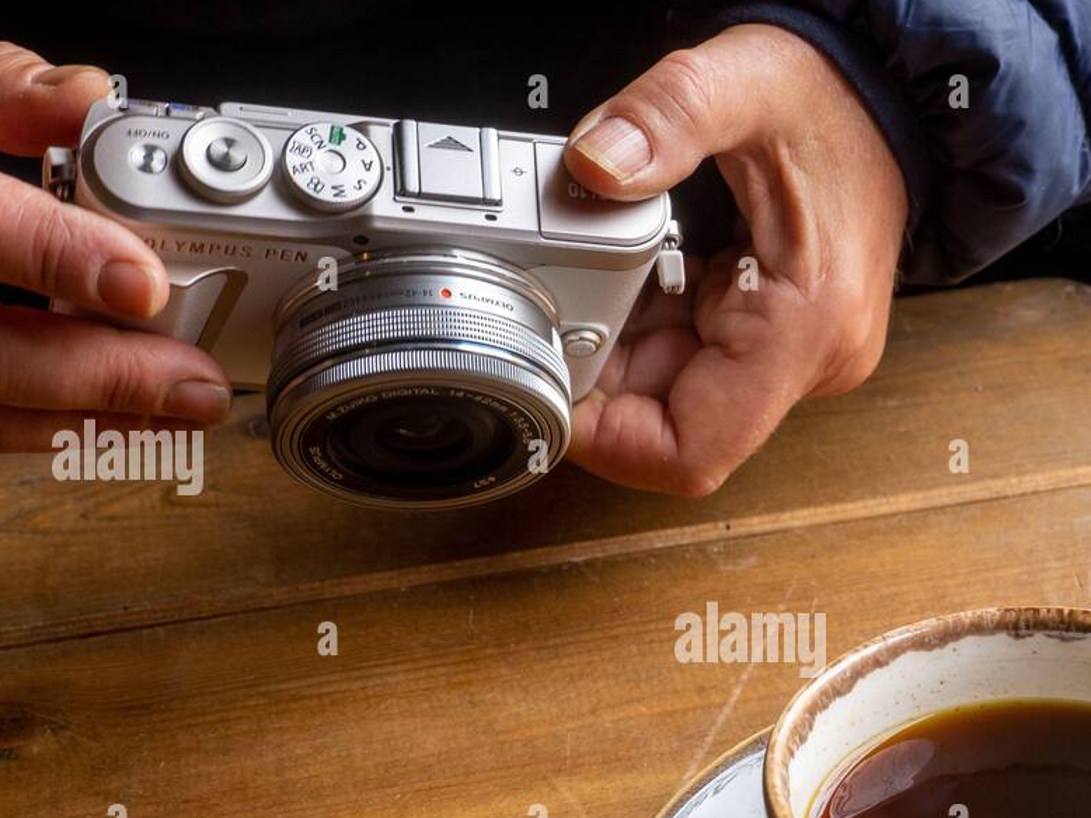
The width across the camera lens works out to 0.061 meters.
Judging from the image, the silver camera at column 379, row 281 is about 0.120 meters long.
